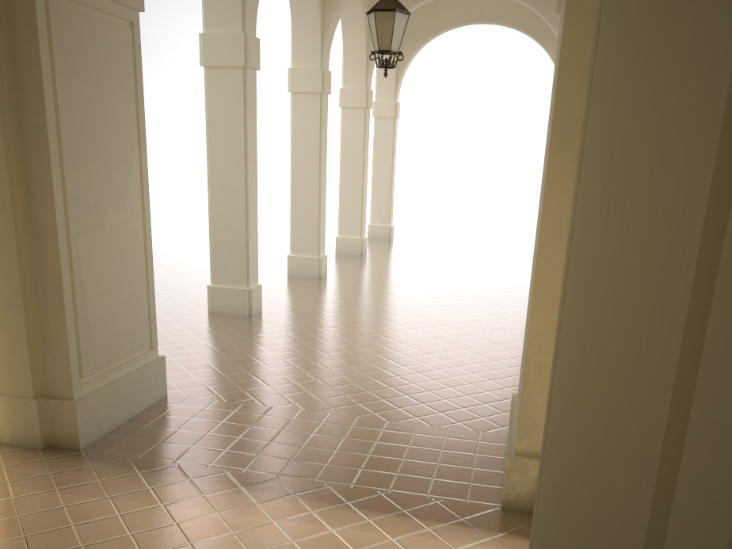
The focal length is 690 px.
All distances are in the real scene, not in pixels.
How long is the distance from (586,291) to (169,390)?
22.3 ft

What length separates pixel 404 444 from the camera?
20.0 ft

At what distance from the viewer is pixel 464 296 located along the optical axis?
43.3ft

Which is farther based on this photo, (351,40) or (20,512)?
(351,40)

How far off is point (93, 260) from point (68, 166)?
0.78m

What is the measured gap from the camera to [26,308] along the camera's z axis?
219 inches

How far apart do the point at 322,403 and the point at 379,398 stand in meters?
0.63

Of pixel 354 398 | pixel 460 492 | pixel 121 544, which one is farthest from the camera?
pixel 354 398

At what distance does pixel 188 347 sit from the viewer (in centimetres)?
896

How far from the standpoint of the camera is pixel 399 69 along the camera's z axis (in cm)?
2122

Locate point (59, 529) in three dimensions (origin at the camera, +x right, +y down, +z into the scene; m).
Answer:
(-2.04, 1.68, 4.43)

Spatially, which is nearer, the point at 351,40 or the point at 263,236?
the point at 351,40

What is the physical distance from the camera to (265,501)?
4.91 m

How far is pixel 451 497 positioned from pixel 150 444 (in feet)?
8.72

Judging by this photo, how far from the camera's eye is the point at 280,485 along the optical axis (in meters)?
5.19

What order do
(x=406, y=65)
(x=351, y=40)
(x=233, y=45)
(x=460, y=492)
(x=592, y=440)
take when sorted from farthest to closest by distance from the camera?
(x=406, y=65) > (x=351, y=40) > (x=233, y=45) > (x=460, y=492) > (x=592, y=440)

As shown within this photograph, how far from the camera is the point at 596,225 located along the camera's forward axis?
1029 mm

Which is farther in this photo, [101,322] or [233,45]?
[233,45]

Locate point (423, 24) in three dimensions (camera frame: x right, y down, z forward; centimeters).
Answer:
(163, -694, 2089)

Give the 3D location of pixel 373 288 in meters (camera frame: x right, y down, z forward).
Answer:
(0.15, 0.29, 13.62)

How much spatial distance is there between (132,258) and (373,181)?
1571 centimetres

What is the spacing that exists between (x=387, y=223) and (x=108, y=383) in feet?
53.2

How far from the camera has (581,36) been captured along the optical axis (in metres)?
4.46
